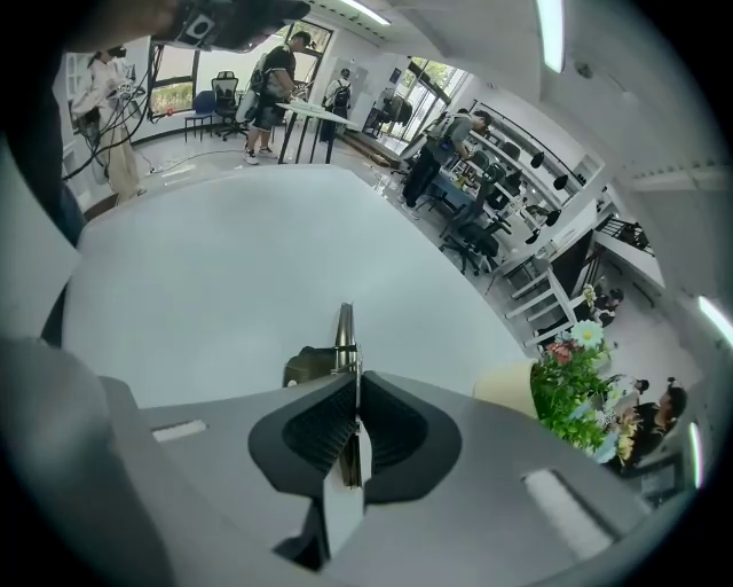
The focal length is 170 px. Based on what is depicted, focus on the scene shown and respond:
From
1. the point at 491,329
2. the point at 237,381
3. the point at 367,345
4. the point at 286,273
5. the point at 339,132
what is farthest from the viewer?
the point at 339,132

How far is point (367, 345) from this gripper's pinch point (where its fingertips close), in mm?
85

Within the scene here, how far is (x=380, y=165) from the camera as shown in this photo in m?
3.20

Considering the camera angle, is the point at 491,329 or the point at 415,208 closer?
the point at 491,329

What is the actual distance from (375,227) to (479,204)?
6.557 feet

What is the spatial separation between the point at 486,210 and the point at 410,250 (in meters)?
2.72

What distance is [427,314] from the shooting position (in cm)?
24.7

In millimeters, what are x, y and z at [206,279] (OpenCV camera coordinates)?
(-175, -10, 157)

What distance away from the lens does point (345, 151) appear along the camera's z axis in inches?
118.70

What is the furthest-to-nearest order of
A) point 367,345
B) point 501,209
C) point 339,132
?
point 339,132
point 501,209
point 367,345

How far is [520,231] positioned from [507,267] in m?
0.81

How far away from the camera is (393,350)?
0.20 meters

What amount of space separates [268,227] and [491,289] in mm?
2646

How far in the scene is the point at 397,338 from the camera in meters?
0.21

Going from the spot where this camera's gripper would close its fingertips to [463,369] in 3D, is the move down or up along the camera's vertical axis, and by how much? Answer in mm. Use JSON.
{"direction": "down", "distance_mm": 64}

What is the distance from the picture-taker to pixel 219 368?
122 millimetres

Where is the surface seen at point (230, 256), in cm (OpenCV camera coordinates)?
(-16.3, -4.0, 18.4)

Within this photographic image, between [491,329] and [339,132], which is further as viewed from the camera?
[339,132]

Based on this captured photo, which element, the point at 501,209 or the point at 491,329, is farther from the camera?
the point at 501,209

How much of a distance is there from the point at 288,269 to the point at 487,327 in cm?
36.2

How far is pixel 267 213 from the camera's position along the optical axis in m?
0.24

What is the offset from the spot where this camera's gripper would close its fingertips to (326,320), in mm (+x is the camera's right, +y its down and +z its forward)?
(-35, -15, 96)

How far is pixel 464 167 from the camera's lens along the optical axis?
88.03 inches

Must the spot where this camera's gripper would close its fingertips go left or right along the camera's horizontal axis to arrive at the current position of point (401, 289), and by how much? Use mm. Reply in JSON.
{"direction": "right", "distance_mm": 65}

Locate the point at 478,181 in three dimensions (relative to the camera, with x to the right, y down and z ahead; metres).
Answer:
(1.981, -1.821, 2.378)

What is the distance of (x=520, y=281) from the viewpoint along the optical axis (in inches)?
100.21

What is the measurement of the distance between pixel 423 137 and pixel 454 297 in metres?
2.29
